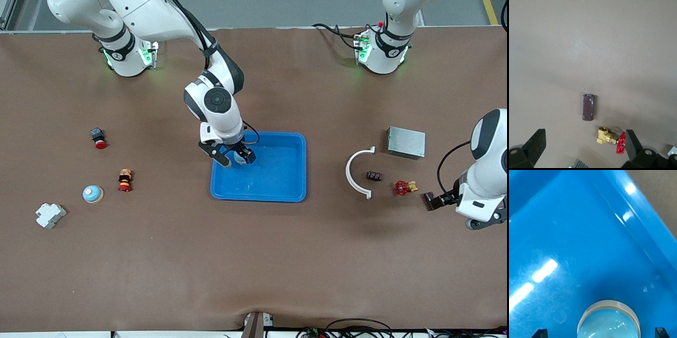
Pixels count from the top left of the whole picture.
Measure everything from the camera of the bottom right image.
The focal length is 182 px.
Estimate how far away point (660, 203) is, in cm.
17.2
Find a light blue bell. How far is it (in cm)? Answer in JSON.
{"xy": [608, 334], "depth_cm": 15.7}
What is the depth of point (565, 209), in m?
0.175
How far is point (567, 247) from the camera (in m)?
0.181
